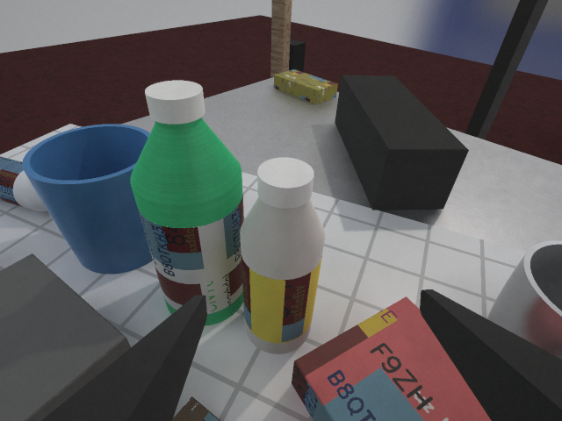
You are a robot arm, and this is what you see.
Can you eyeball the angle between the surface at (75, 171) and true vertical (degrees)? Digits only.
3
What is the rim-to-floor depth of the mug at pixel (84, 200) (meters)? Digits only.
0.09
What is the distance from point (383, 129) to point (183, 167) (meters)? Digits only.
0.26
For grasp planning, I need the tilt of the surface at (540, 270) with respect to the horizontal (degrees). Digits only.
89
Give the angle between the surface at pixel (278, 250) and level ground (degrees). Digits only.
65
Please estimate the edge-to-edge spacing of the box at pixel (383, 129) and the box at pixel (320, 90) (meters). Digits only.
0.08
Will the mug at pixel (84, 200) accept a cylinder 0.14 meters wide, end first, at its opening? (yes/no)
no
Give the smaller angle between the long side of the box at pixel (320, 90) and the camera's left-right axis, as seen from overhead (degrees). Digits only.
45
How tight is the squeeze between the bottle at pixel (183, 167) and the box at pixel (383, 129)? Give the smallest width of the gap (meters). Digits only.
0.17
